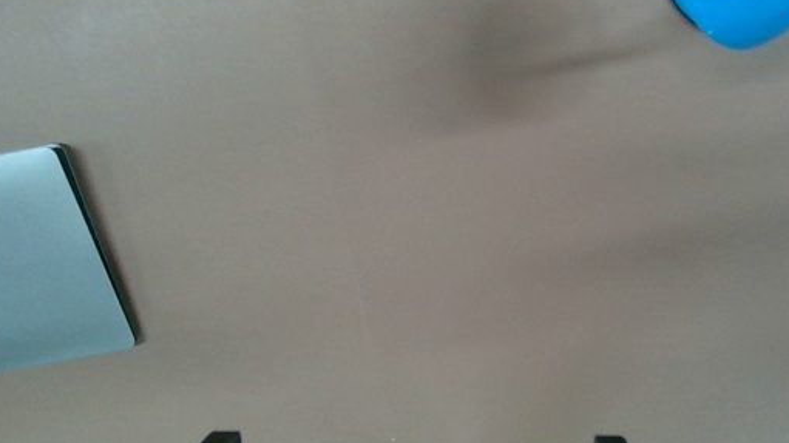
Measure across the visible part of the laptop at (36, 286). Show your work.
Physical span ≈ 21.3 cm
Edges: (12, 153), (51, 361)
Span in pixels = sqrt((51 - 12)^2 + (361 - 153)^2) = 212 px
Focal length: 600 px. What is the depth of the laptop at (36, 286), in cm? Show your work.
Depth = focal length * physical span / span in pixels = 600 * 21.3 / 212 = 60.3 cm
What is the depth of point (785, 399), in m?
0.669
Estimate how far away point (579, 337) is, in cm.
63.4
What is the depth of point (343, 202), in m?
0.580
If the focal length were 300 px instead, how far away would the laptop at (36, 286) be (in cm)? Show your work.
Depth = focal length * physical span / span in pixels = 300 * 21.3 / 212 = 30.1 cm
